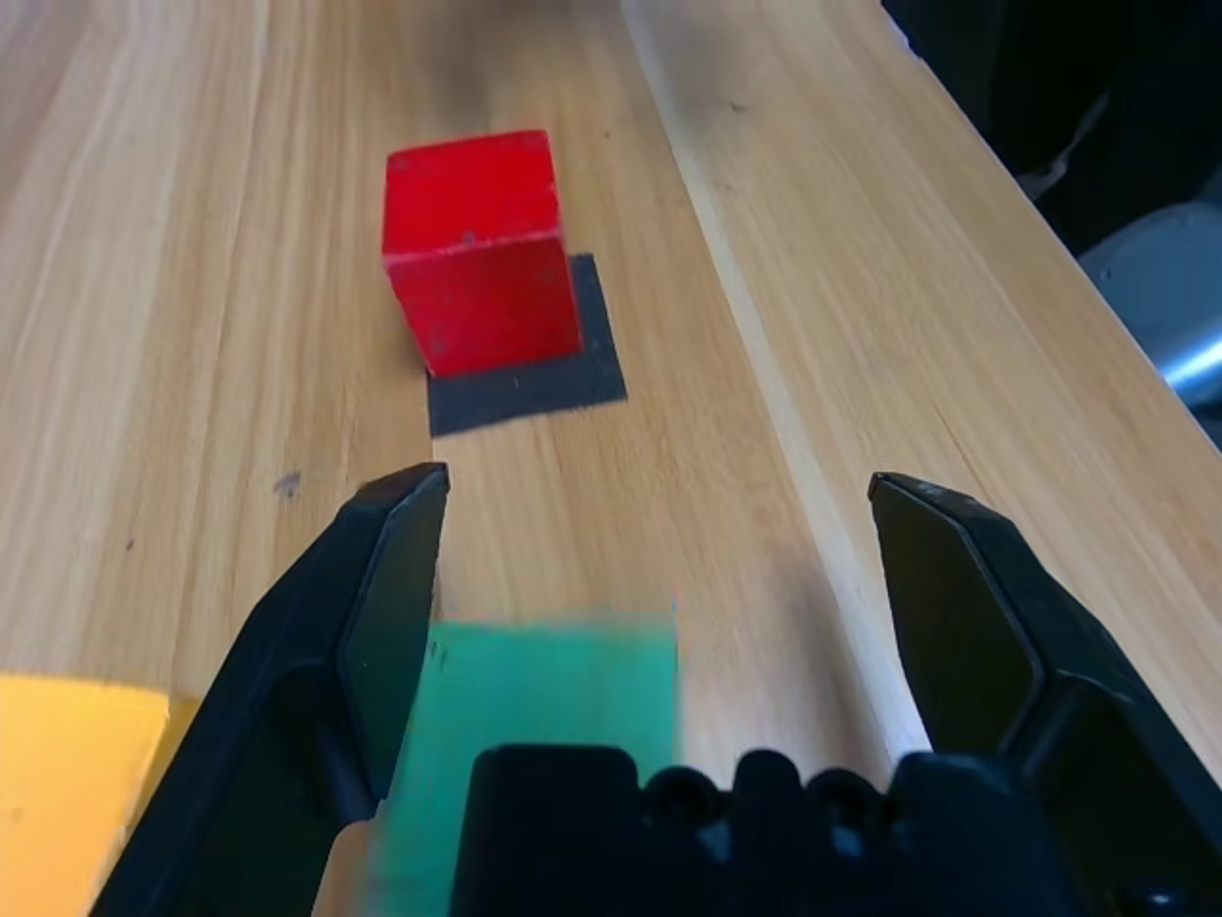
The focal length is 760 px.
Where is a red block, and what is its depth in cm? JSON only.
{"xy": [472, 243], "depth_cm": 16.9}
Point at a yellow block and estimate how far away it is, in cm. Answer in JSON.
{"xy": [86, 749], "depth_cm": 11.3}
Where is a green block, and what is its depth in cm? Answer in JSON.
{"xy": [575, 682], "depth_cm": 15.4}
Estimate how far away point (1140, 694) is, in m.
0.073
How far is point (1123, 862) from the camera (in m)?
0.070
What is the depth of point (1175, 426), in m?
0.169
